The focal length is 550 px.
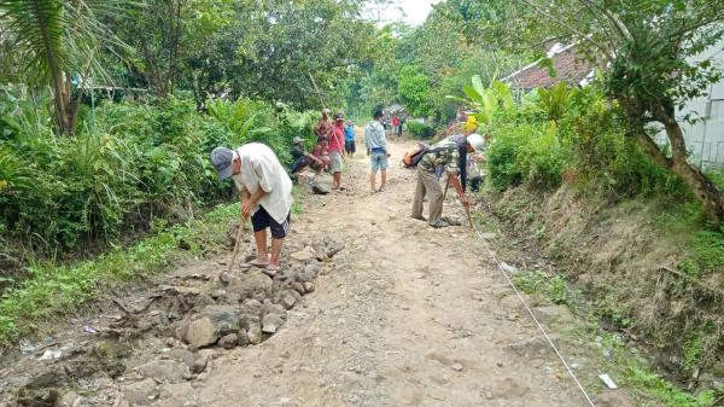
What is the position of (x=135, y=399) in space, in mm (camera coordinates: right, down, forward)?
(-1513, 1307, 3699)

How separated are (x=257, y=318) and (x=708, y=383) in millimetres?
3469

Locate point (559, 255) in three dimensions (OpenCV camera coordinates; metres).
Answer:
(2.30, 0.60, 6.44)

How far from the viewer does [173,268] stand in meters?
6.23

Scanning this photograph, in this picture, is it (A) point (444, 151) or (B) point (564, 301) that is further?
(A) point (444, 151)

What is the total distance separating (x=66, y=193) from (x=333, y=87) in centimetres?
889

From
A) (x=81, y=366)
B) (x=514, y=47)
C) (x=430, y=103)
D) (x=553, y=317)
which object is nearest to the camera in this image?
(x=81, y=366)

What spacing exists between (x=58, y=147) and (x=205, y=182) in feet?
10.3

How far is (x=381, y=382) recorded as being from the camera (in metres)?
3.83

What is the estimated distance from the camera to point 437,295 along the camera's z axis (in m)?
5.46

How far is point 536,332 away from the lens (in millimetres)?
4676

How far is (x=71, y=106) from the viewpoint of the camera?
6855mm

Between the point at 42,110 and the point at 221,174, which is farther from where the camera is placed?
the point at 42,110

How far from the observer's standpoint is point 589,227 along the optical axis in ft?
20.6

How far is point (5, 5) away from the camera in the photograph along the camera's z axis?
4.86 meters

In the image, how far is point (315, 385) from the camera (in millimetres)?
3799

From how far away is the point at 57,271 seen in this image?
5328 mm

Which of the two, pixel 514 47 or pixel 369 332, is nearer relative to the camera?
pixel 369 332

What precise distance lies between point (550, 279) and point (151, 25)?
26.0ft

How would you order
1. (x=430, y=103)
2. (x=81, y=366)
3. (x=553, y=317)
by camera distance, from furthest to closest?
(x=430, y=103) → (x=553, y=317) → (x=81, y=366)

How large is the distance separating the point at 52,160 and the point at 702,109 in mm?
6935

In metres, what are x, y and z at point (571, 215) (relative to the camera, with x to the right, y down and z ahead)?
(2.54, 0.15, 6.70)

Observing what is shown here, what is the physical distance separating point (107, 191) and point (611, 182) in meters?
5.56
